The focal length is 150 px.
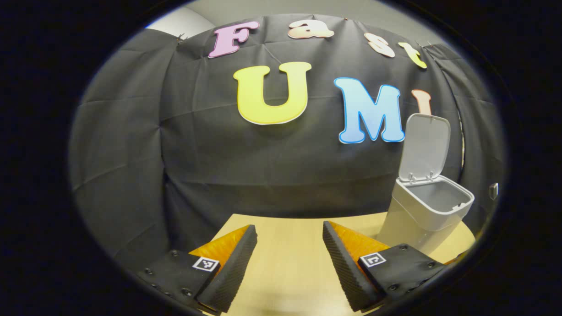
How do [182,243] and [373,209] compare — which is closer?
[373,209]

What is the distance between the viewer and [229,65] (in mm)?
621

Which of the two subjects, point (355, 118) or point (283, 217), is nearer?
point (355, 118)

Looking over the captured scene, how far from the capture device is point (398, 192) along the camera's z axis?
28.6 centimetres

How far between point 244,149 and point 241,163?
0.08m

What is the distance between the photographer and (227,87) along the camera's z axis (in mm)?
643

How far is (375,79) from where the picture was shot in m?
0.51

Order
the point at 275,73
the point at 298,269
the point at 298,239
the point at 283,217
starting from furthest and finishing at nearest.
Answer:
the point at 283,217 > the point at 275,73 > the point at 298,239 > the point at 298,269

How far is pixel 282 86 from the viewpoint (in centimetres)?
60.2

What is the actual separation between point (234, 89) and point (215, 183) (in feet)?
1.88

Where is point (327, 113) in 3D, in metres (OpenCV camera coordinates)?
(0.202, -0.222, 0.589)

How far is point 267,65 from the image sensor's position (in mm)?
594

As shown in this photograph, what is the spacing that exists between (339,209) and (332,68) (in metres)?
0.79

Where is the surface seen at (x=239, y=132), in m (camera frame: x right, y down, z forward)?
(-0.199, -0.138, 0.670)

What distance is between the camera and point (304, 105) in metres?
0.59

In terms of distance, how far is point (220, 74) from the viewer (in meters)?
0.64

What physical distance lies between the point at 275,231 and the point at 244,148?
0.45m

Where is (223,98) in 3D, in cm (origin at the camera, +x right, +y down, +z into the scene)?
(-29.3, -34.6, 65.6)

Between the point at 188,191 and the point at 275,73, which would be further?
the point at 188,191

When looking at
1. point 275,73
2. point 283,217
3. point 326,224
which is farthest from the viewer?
point 283,217

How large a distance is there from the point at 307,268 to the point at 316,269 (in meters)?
0.03

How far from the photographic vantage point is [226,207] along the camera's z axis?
0.76 meters

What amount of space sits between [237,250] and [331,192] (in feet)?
2.05
